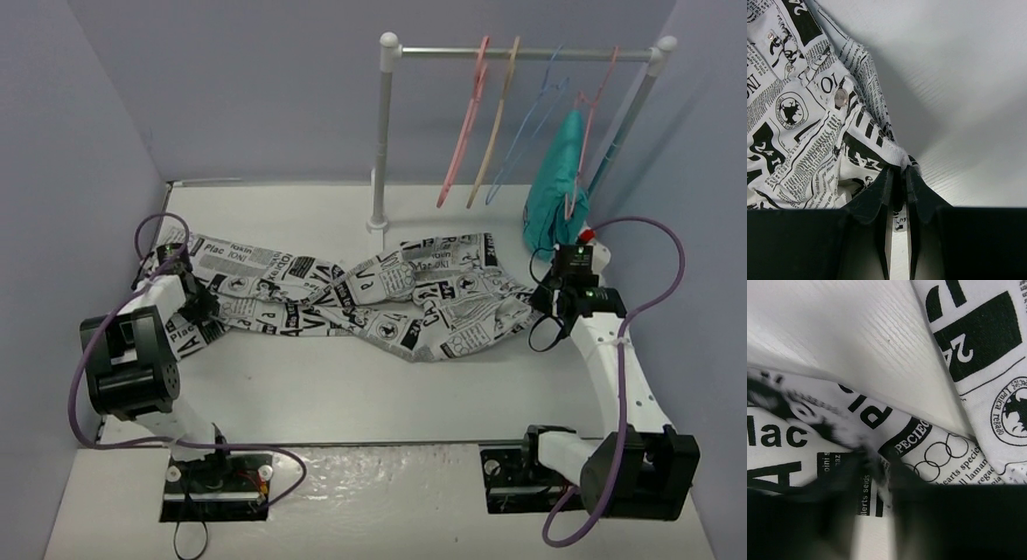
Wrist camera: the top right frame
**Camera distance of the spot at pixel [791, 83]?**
0.28 meters.

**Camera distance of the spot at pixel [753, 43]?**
0.28 meters.

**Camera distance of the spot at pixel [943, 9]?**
0.25 meters.

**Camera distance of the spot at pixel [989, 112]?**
0.25 meters.

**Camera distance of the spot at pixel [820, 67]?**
0.27 meters.

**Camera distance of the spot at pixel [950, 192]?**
0.27 meters.

